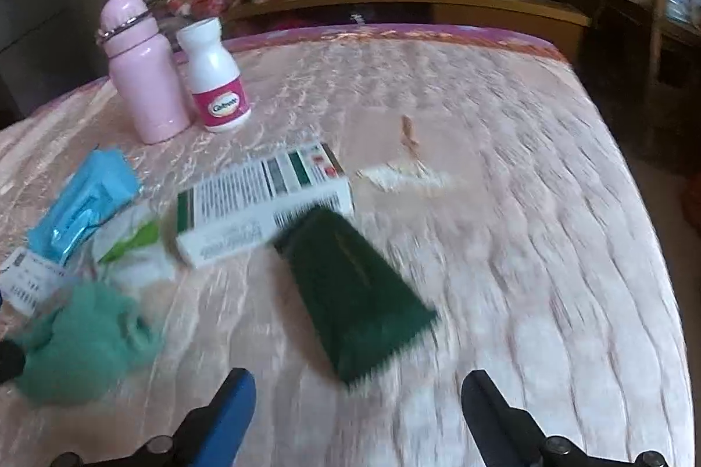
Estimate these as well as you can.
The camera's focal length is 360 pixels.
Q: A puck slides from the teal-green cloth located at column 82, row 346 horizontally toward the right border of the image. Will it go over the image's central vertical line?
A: yes
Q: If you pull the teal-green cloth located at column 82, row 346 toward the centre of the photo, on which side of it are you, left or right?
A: right
